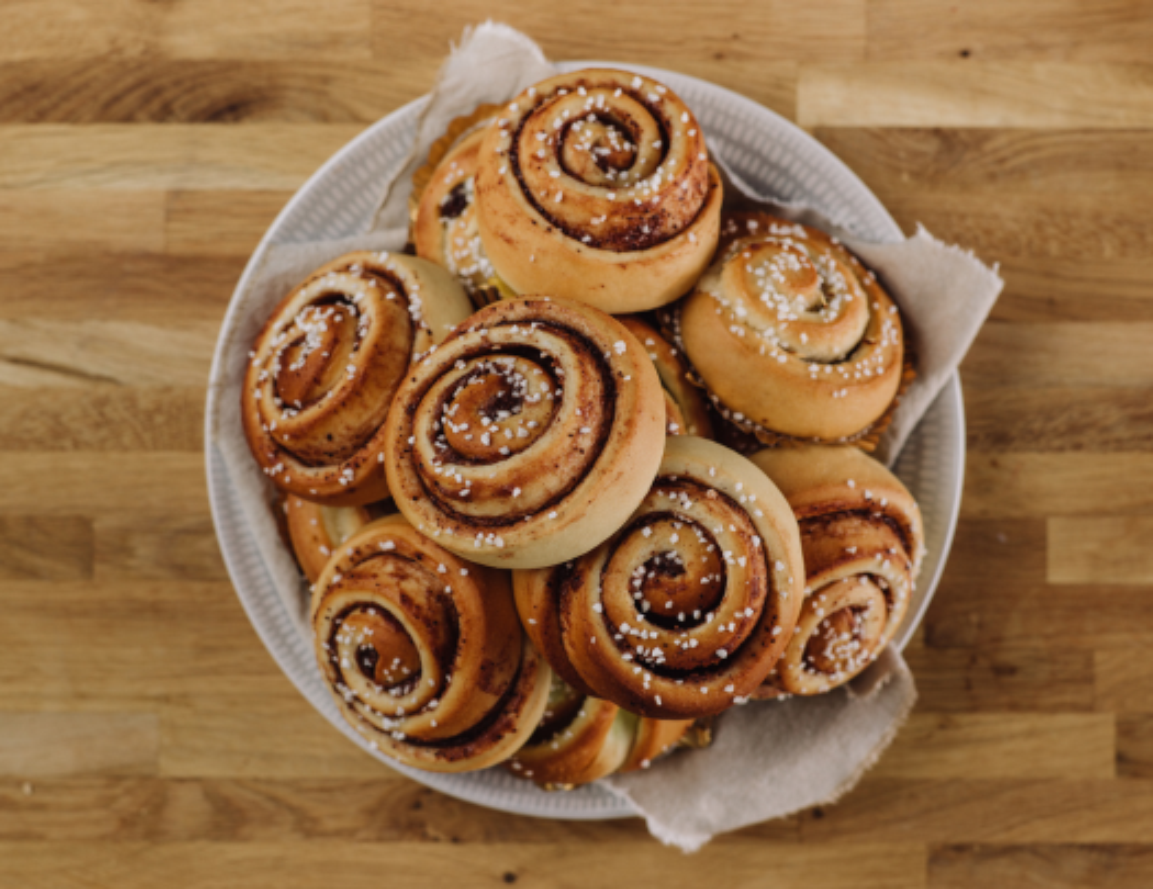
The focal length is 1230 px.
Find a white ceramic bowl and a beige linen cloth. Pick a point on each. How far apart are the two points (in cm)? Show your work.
White ceramic bowl: at (765, 174), depth ≈ 45.7 cm
Beige linen cloth: at (749, 734), depth ≈ 47.0 cm
Offset in the image plane ≈ 21.1 cm
Depth offset = 47.0 - 45.7 = 1.3 cm
Total distance = √(offset in the image plane² + depth offset²) = √(21.1² + 1.3²) = 21.1 cm
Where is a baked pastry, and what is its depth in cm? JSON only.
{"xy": [677, 591], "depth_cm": 37.6}
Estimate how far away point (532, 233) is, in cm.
38.8
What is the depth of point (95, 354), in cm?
50.2
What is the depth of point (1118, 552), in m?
0.500
